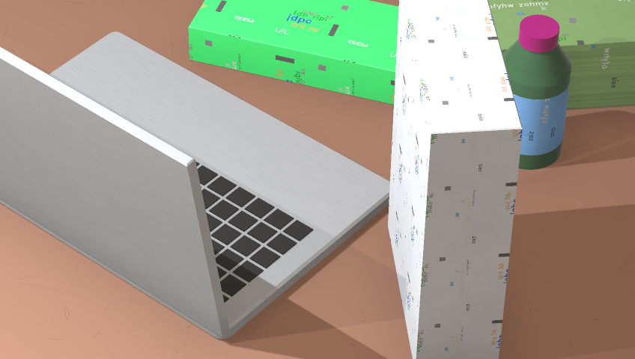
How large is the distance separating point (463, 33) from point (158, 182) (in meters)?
0.226

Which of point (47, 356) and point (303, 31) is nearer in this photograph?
point (47, 356)

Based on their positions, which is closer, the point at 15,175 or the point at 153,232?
the point at 153,232

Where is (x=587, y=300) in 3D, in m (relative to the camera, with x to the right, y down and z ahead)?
(0.197, 0.088, 1.529)

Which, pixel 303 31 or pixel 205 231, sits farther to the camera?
pixel 303 31

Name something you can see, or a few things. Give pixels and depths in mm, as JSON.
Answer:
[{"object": "box", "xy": [302, 42], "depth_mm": 1693}]

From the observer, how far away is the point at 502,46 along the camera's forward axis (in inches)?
64.59

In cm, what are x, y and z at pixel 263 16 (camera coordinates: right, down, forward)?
(-4.4, -13.4, 171.8)

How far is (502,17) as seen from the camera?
166.8cm

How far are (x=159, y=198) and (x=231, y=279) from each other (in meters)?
0.139

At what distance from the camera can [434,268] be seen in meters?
1.405

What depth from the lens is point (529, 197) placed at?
5.286ft

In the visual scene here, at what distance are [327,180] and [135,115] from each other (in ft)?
0.556

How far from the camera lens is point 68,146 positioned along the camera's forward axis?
1.447 meters

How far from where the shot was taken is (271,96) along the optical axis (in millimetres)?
1698

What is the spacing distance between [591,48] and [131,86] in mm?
368

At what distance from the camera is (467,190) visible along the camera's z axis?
136.0cm

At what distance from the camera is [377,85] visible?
5.522ft
